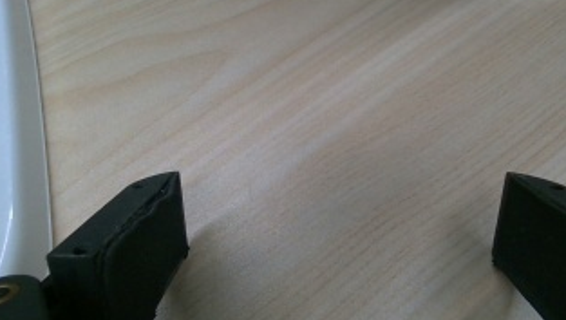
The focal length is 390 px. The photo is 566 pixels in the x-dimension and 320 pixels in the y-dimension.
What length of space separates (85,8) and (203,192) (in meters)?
0.095

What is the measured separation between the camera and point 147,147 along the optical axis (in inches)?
4.90

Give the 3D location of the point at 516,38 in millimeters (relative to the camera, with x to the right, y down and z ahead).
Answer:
(84, -44, 138)

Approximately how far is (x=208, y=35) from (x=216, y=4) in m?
0.016

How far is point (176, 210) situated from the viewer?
0.288 feet

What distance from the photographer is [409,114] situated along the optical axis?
0.408 ft

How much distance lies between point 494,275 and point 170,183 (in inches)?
3.32

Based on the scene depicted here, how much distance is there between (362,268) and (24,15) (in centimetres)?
15.3

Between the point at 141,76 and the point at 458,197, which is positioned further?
the point at 141,76

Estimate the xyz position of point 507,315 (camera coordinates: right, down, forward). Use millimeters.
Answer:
(56, 39, 93)

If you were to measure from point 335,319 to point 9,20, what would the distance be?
0.150 m

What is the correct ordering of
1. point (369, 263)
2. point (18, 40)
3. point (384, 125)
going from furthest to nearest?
point (18, 40)
point (384, 125)
point (369, 263)

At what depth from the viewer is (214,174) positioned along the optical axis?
11.8 cm

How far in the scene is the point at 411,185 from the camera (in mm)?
112

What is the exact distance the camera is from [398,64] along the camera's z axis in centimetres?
13.5

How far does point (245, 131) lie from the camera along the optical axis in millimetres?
125

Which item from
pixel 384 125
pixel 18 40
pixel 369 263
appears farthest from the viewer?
pixel 18 40

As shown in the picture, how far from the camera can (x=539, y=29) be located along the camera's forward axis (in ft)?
0.457

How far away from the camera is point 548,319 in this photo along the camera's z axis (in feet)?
0.233

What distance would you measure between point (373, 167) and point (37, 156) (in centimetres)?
10.1

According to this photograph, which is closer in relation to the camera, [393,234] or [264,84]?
[393,234]

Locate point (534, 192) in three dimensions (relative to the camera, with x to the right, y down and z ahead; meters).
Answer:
(0.050, 0.006, 0.075)
